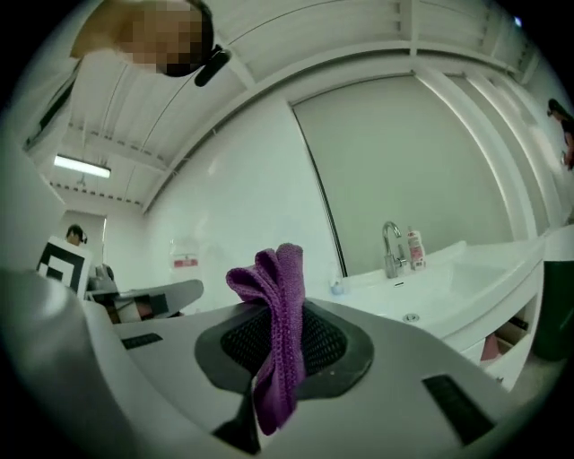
Q: From where this photo was taken, how far away is the spot at x=185, y=261 (millimeters)?
A: 893
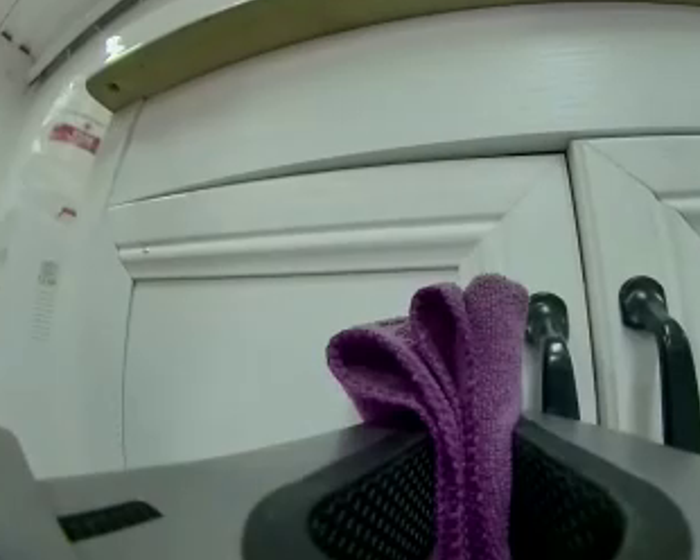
Q: From where this photo was taken, how far away is the cloth located at x=455, y=409 (millimeters)?
A: 91
